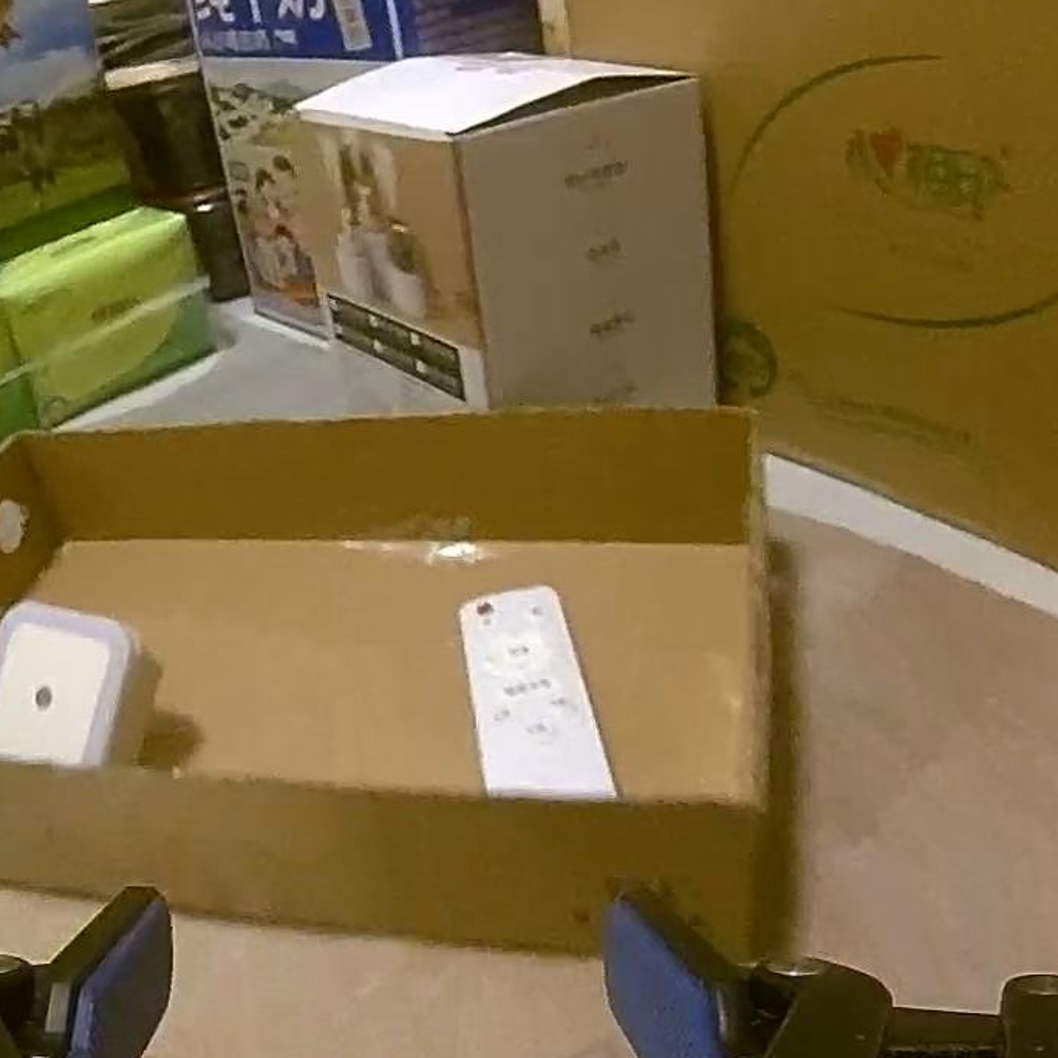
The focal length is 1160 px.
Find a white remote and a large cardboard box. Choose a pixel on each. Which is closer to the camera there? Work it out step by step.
White remote: pixel (532, 713), depth ≈ 37.3 cm
Large cardboard box: pixel (293, 574), depth ≈ 49.2 cm
Comparison: 37.3 < 49.2
Closer: white remote
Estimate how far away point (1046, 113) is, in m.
0.32
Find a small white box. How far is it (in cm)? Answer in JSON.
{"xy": [515, 211], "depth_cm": 41.2}
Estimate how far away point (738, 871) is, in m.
0.28
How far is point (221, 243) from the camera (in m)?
0.75
